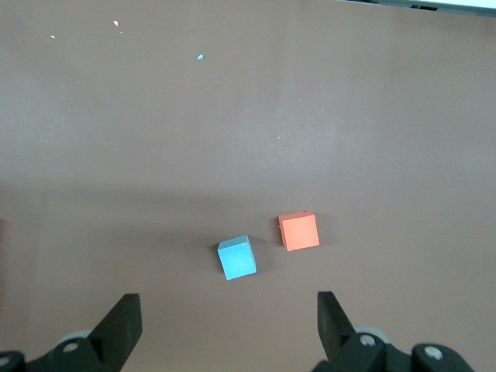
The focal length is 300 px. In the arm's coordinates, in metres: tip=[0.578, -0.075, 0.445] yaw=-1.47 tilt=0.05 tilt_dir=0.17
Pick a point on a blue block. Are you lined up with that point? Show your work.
Blue block: pixel (235, 251)
Where the gripper would land: (243, 202)
Gap right in the image ≈ -0.016 m
Gap up in the image ≈ -0.085 m
Image right, in the arm's axes = (cos(yaw), sin(yaw)) = (cos(-1.47), sin(-1.47)) = (0.101, -0.995)
Image up, in the arm's axes = (-sin(yaw), cos(yaw)) = (0.995, 0.101)
Move = gap right * image right + gap up * image up = -0.016 * (0.101, -0.995) + (-0.085) * (0.995, 0.101) = (-0.086, 0.007) m
Target = tip + move = (0.578, -0.075) + (-0.086, 0.007) = (0.492, -0.068) m
Distance to move = sqrt((-0.086)^2 + 0.007^2) = 0.086 m
Lined up (within 0.02 m)? 0.086 >= 0.02, so no
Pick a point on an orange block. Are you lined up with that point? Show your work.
Orange block: pixel (298, 226)
Where the gripper would land: (243, 202)
Gap right in the image ≈ 0.104 m
Gap up in the image ≈ -0.039 m
Image right, in the arm's axes = (cos(yaw), sin(yaw)) = (cos(-1.47), sin(-1.47)) = (0.101, -0.995)
Image up, in the arm's axes = (-sin(yaw), cos(yaw)) = (0.995, 0.101)
Move = gap right * image right + gap up * image up = 0.104 * (0.101, -0.995) + (-0.039) * (0.995, 0.101) = (-0.028, -0.107) m
Target = tip + move = (0.578, -0.075) + (-0.028, -0.107) = (0.550, -0.182) m
Distance to move = sqrt((-0.028)^2 + (-0.107)^2) = 0.111 m
Lined up (within 0.02 m)? 0.111 >= 0.02, so no
